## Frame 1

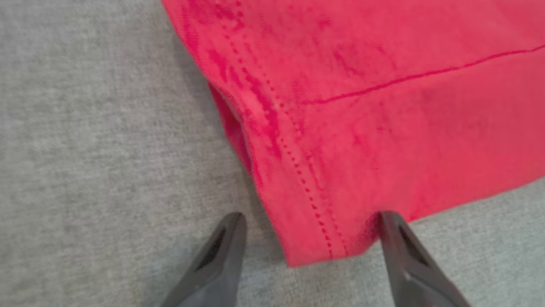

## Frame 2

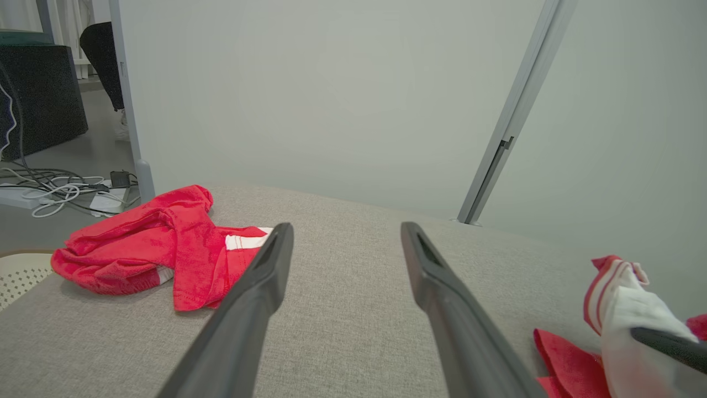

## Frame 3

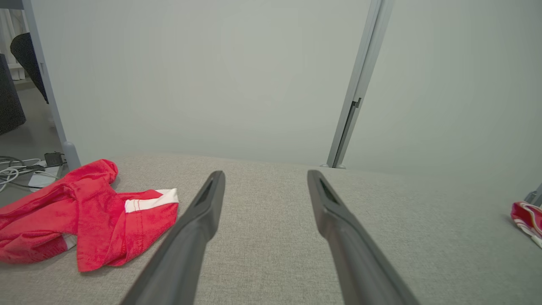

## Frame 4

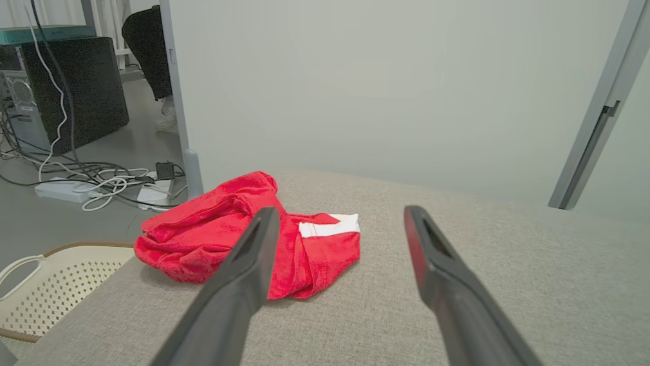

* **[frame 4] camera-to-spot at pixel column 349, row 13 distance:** 26.6in.
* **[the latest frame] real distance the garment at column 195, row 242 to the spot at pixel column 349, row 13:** 23.2in.
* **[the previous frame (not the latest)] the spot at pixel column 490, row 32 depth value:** 24.2in.
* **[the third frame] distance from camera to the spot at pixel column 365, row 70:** 26.6in.
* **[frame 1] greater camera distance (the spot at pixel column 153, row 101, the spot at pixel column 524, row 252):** The spot at pixel column 524, row 252.
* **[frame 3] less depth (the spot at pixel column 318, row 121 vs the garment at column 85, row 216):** The garment at column 85, row 216.
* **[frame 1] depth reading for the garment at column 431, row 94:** 4.5in.
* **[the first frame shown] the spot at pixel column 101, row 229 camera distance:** 3.8in.
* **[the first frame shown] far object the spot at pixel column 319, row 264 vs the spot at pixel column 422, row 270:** The spot at pixel column 319, row 264.
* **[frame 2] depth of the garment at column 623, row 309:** 7.8in.
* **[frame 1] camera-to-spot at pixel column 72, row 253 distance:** 3.7in.
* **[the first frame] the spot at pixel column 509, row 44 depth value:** 4.9in.
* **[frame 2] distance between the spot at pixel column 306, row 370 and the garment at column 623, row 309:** 10.0in.
